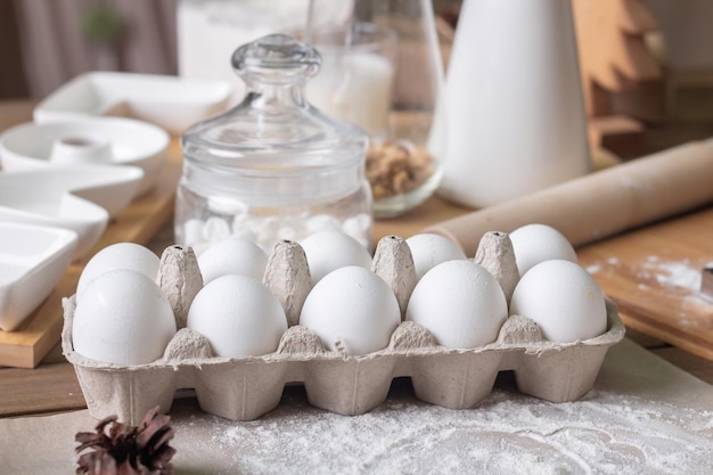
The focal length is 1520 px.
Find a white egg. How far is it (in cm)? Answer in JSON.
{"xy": [122, 319], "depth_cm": 66.0}
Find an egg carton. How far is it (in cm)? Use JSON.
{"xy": [335, 368], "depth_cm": 68.3}
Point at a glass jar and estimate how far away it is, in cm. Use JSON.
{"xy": [272, 160], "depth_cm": 81.7}
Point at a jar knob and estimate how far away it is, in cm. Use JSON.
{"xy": [276, 60], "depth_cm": 80.2}
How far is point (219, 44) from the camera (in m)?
1.13
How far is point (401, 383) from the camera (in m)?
0.72
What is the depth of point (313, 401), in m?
0.70
